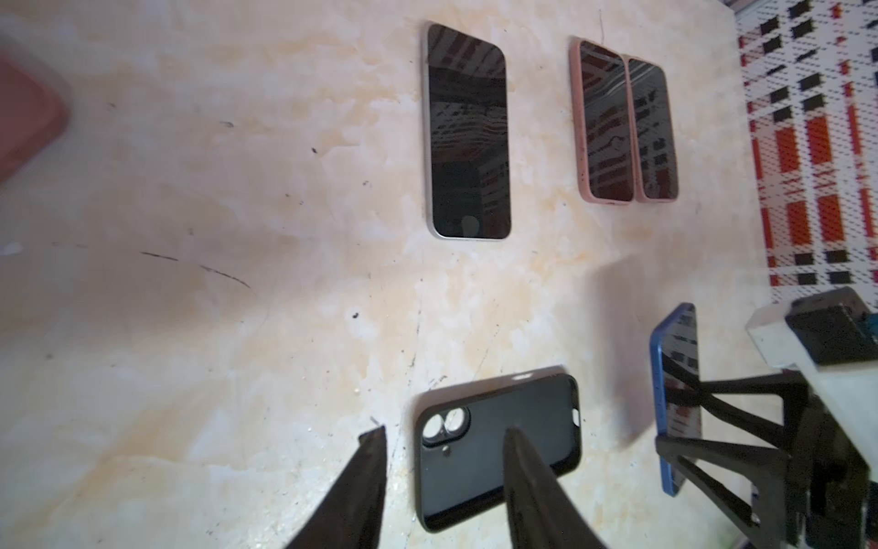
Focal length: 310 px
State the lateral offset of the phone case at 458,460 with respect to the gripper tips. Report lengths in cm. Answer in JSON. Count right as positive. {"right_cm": 1.1}
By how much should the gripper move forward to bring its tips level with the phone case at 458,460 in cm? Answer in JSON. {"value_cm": 7.7}
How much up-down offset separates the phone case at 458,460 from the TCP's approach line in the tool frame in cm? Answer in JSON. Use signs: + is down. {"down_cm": 12.0}
